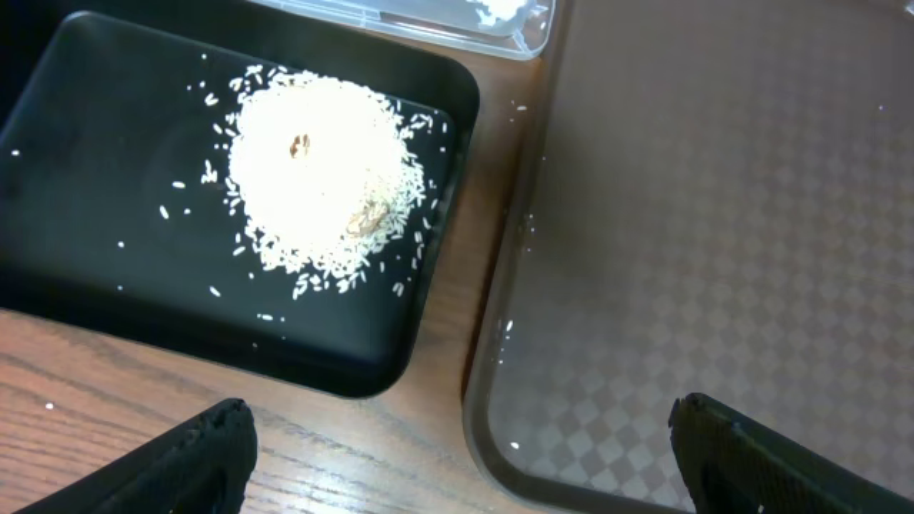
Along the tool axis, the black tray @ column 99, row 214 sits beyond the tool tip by 17.0 centimeters.
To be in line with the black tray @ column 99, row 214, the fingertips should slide 20.2 centimeters to the left.
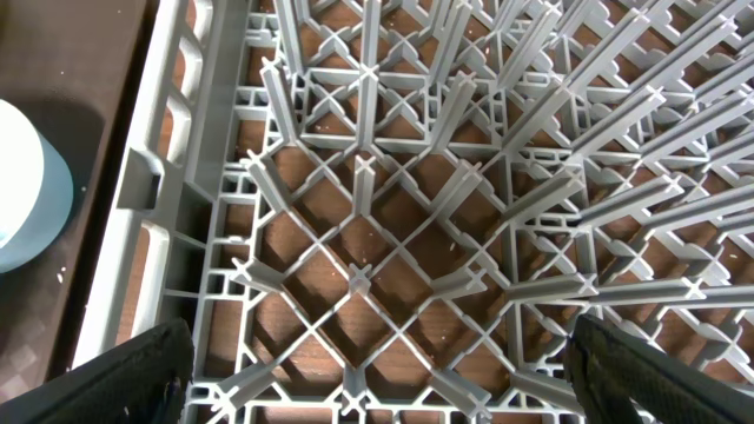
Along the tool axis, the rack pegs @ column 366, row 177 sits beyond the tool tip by 10.7 centimeters.
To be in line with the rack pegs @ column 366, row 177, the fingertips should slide 0.4 centimeters to the left.
